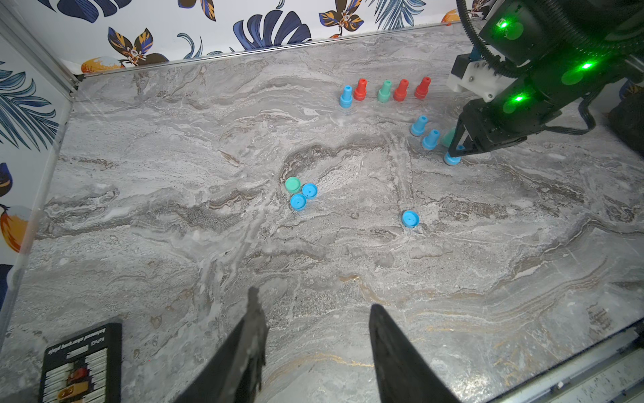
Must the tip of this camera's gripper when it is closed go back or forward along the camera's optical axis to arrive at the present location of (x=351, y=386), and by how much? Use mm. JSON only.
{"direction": "forward", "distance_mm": 168}

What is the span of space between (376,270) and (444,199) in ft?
0.569

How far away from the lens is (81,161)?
39.7cm

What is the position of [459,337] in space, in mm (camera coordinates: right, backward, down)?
(184, -291, 178)

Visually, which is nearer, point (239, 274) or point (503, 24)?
point (503, 24)

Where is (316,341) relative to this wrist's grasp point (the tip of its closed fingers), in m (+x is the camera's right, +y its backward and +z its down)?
(-0.001, -0.187, 0.127)

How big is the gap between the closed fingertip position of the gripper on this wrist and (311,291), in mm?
229

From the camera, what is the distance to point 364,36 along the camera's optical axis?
2.069 ft

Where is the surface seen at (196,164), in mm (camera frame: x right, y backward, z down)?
(-215, -403, -42)

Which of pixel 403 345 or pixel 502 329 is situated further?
pixel 502 329

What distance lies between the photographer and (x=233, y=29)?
21.98 inches

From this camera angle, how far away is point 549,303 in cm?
31.4

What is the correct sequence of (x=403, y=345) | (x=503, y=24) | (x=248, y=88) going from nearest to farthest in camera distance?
(x=403, y=345) → (x=503, y=24) → (x=248, y=88)

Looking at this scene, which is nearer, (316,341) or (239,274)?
(316,341)

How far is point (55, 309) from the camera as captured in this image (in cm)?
28.7

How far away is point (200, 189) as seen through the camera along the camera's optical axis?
0.379 meters

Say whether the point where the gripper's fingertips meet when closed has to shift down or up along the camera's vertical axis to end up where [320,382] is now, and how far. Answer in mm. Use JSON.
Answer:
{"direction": "down", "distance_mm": 160}

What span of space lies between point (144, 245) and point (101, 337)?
0.108 m

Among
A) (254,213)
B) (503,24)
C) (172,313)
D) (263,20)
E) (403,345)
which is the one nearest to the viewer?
(403,345)

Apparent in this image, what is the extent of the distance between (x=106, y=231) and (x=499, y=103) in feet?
1.912

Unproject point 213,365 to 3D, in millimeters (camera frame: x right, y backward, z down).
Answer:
(-29, -64, 47)

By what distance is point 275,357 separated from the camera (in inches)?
10.73

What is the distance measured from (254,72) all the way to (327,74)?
0.569ft

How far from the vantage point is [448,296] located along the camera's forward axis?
31.4 centimetres

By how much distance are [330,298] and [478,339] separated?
0.639 ft

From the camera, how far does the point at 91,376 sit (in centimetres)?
24.4

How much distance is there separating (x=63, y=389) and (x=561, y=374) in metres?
0.566
